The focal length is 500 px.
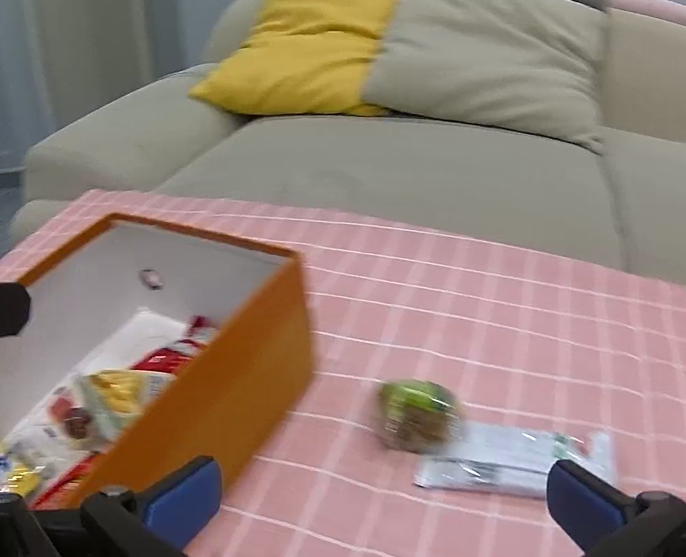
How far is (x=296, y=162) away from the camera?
2.574 ft

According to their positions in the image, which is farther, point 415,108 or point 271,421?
point 415,108

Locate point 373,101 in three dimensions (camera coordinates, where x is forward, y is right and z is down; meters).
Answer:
(0.913, 0.052, -0.332)

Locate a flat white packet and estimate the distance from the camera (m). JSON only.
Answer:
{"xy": [511, 457], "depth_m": 0.317}

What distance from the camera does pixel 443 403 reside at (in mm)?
325

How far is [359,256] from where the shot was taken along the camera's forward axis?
1.802ft

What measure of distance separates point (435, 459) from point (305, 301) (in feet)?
0.468

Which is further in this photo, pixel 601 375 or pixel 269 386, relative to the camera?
pixel 601 375

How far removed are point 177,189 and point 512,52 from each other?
648 mm

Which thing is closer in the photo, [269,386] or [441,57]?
[269,386]

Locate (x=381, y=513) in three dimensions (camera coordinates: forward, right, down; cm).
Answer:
(30.0, 2.3, 14.9)

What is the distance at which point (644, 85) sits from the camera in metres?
0.939

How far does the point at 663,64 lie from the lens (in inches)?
36.26

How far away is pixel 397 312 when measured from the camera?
46.8 centimetres

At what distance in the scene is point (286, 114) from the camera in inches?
39.43

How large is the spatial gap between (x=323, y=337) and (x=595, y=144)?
0.677m

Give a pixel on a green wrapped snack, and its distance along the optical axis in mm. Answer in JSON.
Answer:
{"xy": [414, 413], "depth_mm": 319}

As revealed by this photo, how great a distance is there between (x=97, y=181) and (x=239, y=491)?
0.666 m

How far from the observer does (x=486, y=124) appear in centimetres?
86.6
